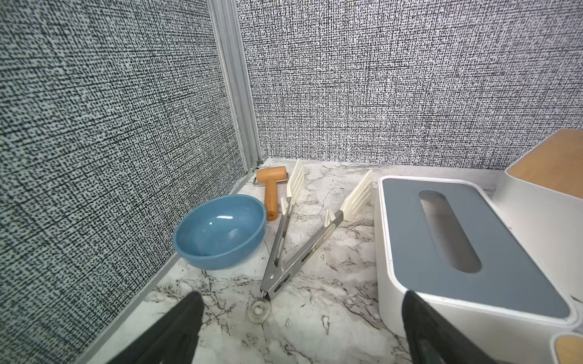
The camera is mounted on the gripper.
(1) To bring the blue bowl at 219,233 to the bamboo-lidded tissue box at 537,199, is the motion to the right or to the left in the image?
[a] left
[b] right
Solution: [b]
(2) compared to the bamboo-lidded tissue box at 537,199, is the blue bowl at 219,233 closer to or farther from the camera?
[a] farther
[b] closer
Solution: [a]
